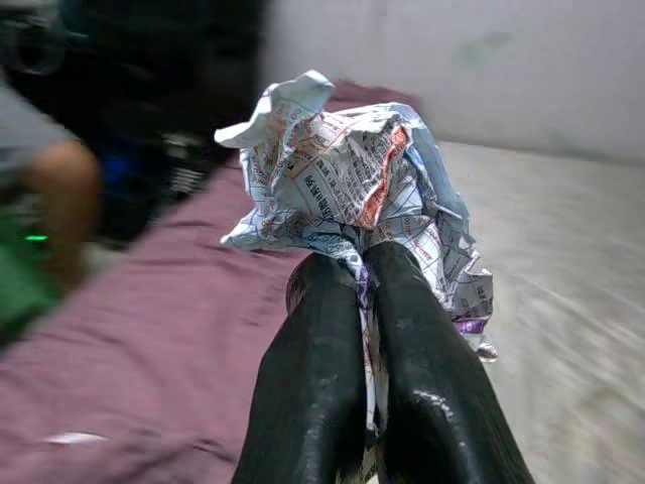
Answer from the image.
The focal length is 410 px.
| the spot at pixel (235,434)-to-spot at pixel (582,268) depth gap (centimeters) | 33 |
| nearer item, the spot at pixel (546,413) vs the crumpled newspaper wad at (353,193) | crumpled newspaper wad at (353,193) |
| measured depth of the spot at pixel (456,266) (centimeters) | 13 |
| camera depth of the spot at pixel (615,441) (centimeters) | 47 |
| the spot at pixel (235,282)–the crumpled newspaper wad at (353,193) distance (centimeters) | 56 |
